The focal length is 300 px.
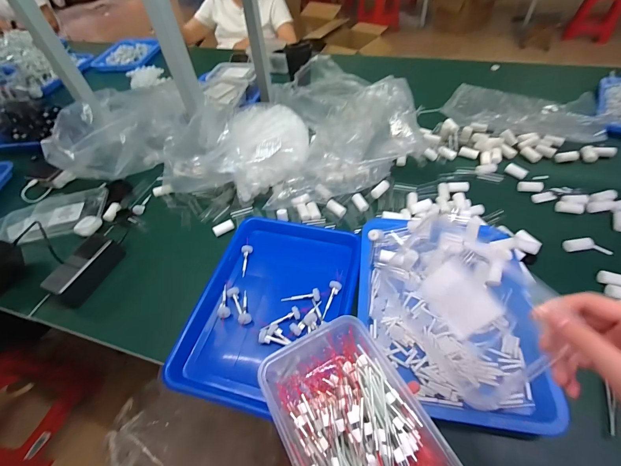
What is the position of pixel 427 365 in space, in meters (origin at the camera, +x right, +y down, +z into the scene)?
(0.170, 0.193, 0.433)

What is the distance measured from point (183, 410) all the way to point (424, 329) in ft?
2.535

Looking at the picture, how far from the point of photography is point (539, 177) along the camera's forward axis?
2.233 ft

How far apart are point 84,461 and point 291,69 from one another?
1536 mm

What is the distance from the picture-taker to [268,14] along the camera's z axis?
1.513m

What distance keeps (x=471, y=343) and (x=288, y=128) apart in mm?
556

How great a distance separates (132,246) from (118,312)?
0.138m

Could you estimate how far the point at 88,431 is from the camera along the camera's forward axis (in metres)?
1.049

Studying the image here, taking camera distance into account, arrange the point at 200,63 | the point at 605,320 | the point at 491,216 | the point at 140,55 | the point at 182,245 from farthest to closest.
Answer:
the point at 200,63 > the point at 140,55 > the point at 182,245 > the point at 491,216 > the point at 605,320

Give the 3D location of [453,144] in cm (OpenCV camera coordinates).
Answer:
(36.0, -22.3, 74.8)

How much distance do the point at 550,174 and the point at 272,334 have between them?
71.7 centimetres

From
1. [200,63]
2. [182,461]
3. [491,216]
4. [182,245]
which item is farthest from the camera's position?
[200,63]

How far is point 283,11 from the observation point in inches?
60.33

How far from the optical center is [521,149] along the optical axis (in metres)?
0.732

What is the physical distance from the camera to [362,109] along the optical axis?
72.5 centimetres

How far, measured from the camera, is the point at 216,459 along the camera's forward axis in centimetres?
86.2

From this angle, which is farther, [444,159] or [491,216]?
[444,159]

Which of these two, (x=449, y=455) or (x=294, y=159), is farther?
(x=294, y=159)

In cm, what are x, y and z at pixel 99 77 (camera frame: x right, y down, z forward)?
(-90.3, -66.7, 127.7)

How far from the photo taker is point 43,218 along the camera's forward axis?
0.664 m

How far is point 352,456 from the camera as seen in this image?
0.244 meters

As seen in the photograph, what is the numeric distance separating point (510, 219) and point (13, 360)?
132.7 cm

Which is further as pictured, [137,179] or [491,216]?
[137,179]
